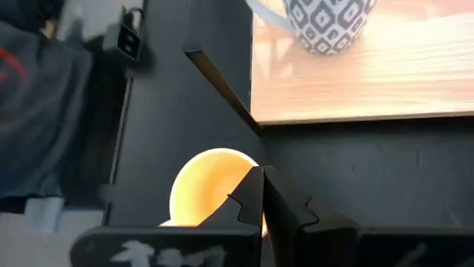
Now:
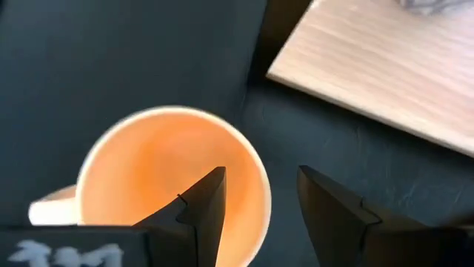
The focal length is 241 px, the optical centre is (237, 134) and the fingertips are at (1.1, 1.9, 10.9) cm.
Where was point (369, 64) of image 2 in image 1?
[315, 92]
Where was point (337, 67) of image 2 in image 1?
[296, 101]
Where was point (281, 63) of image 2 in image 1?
[261, 113]
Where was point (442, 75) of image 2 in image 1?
[367, 77]
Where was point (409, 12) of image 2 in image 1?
[326, 55]
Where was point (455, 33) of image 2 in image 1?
[361, 53]
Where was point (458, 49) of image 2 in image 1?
[368, 59]
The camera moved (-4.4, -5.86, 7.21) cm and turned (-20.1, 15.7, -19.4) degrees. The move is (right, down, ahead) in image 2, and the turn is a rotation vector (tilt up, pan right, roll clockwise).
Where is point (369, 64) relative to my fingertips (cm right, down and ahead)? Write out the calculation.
Same point in image 1: (315, 92)
Lens distortion: small
With the camera's turn undone = (315, 92) rotated by (20.1, -15.7, 19.4) degrees = (276, 22)
Shift in x = 276 - 369 = -93 px
Pixels from centre = 276 - 237 = 39 px
Depth = (focal length * move right - pixels from centre * move ahead) / shift = (241 * (-4.4) - 39 * 7.21) / (-93) = (-1060.4 - 281.19) / (-93) = -1341.59 / (-93) = 14.4 cm
Right of the camera = (x - centre x) * depth / focal length = (369 - 237) * 14.4 / 241 = 7.9 cm
Down from the camera = (y - centre y) * depth / focal length = (64 - 134) * 14.4 / 241 = -4.2 cm
Offset = (right, down, depth) - fingertips = (7.9, -4.2, 14.4) - (1.1, 1.9, 10.9) = (6.8, -6.1, 3.5) cm
Would the fingertips close on that exact spot? no
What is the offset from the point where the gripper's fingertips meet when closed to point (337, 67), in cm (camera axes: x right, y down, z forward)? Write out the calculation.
Same point in image 1: (296, 101)
Lens distortion: small
With the camera's turn undone = (296, 101) rotated by (20.1, -15.7, 19.4) degrees = (255, 23)
Shift in x = 255 - 337 = -82 px
Pixels from centre = 255 - 237 = 18 px
Depth = (focal length * move right - pixels from centre * move ahead) / shift = (241 * (-4.4) - 18 * 7.21) / (-82) = (-1060.4 - 129.78) / (-82) = -1190.18 / (-82) = 14.5 cm
Right of the camera = (x - centre x) * depth / focal length = (337 - 237) * 14.5 / 241 = 6.0 cm
Down from the camera = (y - centre y) * depth / focal length = (67 - 134) * 14.5 / 241 = -4.0 cm
Offset = (right, down, depth) - fingertips = (6.0, -4.0, 14.5) - (1.1, 1.9, 10.9) = (4.9, -5.9, 3.6) cm
Would the fingertips close on that exact spot? no
